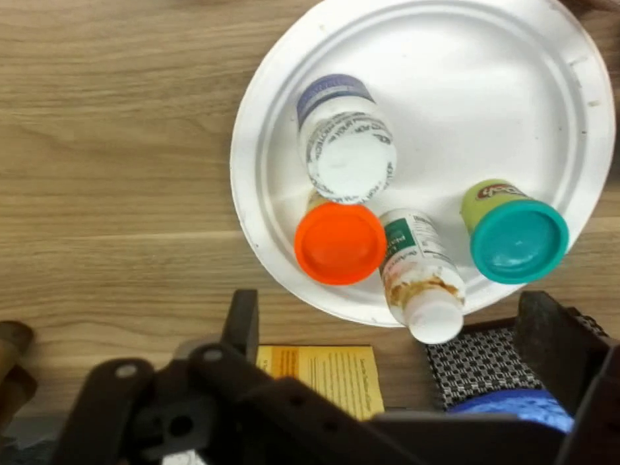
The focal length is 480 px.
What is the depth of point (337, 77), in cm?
25.8
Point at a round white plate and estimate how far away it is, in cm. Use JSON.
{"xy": [479, 85], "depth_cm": 27.5}
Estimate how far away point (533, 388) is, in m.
0.307
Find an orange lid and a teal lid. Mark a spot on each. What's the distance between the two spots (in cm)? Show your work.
Orange lid: at (340, 243), depth ≈ 26.8 cm
Teal lid: at (511, 233), depth ≈ 26.6 cm
Difference in the image plane ≈ 9.4 cm
Depth difference = 26.8 − 26.6 = 0.2 cm
Total distance = √(difference in the image plane² + depth difference²) = √(9.4² + 0.2²) = 9.4 cm
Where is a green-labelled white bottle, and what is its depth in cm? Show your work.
Position in the image: (420, 266)
Edges: (384, 295), (449, 259)
Apparent size = √((449 − 384)² + (295 − 259)²) = 74 px
Physical size ≈ 3.9 cm
Depth = focal length × physical size ÷ apparent size = 480 × 3.9 ÷ 74 = 25.3 cm
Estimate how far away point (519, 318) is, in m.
0.159
